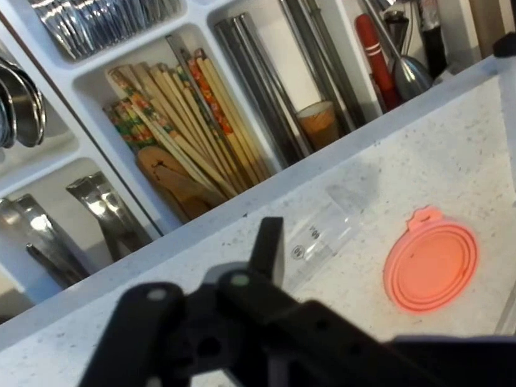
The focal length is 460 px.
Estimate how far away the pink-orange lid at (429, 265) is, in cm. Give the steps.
Real size ≈ 9.1 cm
Edges: (402, 309), (457, 222)
Size in pixels = √((457 - 402)² + (309 - 222)²) = 103 px
Depth = focal length × real size / size in pixels = 460 × 9.1 / 103 = 40.6 cm
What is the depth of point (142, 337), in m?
0.092
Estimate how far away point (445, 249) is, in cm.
40.2
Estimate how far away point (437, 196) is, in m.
0.384
